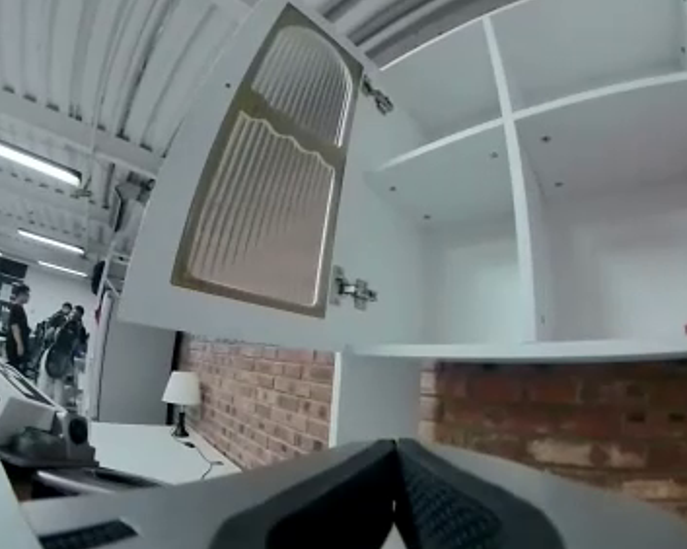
closest between the point at 213,156 and the point at 366,320: The point at 213,156
distance from camera to the point at 458,37: 50.1 centimeters
real distance the point at 271,308 to the point at 366,320: 18.0 centimeters
distance from camera to the point at 211,209: 34.7 centimeters
the point at 213,156 / the point at 211,209 distance: 7.0 centimeters
depth reading for the point at 386,135: 61.8 centimeters
the point at 203,347 camera range: 180.0 centimeters
